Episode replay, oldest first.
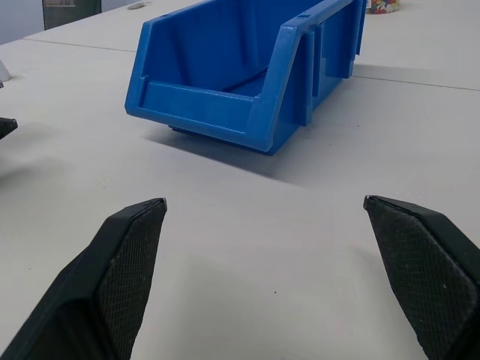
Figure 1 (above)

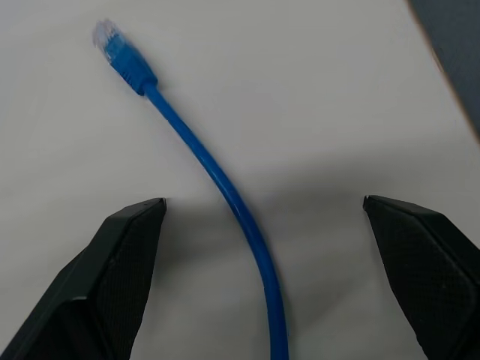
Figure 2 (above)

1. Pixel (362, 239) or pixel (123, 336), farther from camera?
pixel (362, 239)
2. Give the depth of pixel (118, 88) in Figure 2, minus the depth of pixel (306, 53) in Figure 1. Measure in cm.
-6.0 cm
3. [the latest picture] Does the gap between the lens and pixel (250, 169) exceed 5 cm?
yes
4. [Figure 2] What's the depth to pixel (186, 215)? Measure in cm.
10.1 cm
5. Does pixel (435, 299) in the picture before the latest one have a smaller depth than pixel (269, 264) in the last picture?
yes
